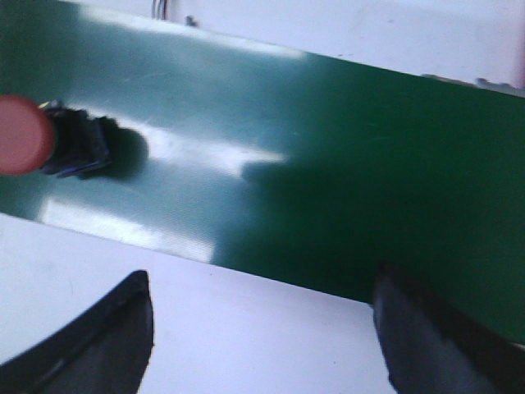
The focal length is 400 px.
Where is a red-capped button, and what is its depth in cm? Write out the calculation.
Location: (26, 127)
Opposite edges: (27, 98), (27, 172)
Size in the image = 172 - 98 = 74 px
Real size ≈ 3.1 cm
Depth = focal length * real size / size in the image = 400 * 3.1 / 74 = 16.8 cm
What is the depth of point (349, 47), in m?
0.321
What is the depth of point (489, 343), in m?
0.075
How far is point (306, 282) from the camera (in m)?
0.261
